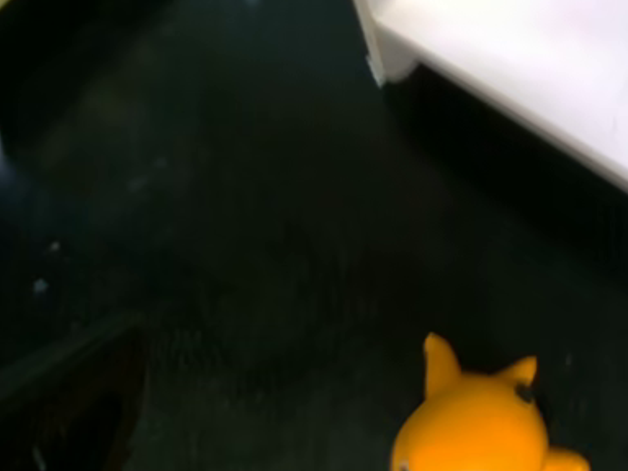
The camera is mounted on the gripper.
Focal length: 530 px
- What's the planar correction from the current tool axis to the toy? Answer in a sentence.
- For a straight-on approach to the toy, shift the end effector 3.9 centimetres right and 13.2 centimetres down.
- Is the gripper going to be short of the toy even after moving 3.9 centimetres in the direction it points? (yes/no)
- yes
